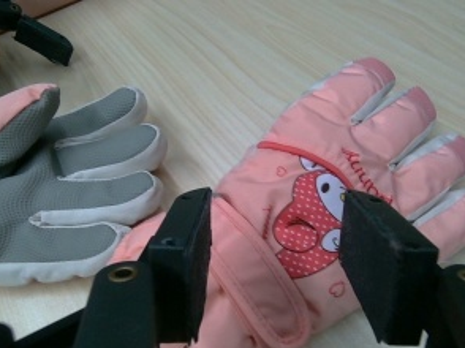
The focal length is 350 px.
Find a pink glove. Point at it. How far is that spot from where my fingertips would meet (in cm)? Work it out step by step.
Where the fingertips would meet: pixel (270, 209), depth: about 11.2 cm
Pink glove: pixel (340, 144), depth: about 15.4 cm
Forward = object depth - fingertip depth = 15.4 - 11.2 = 4.2 cm
Right of the fingertips: about 3.5 cm
Down from the fingertips: about -2.7 cm
Straight-line distance = sqrt(forward^2 + right^2 + down^2) = sqrt(4.2^2 + 3.5^2 + (-2.7)^2) = 6.1 cm
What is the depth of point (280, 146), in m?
0.15
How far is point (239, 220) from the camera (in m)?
0.14
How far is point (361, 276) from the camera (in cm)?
8.3
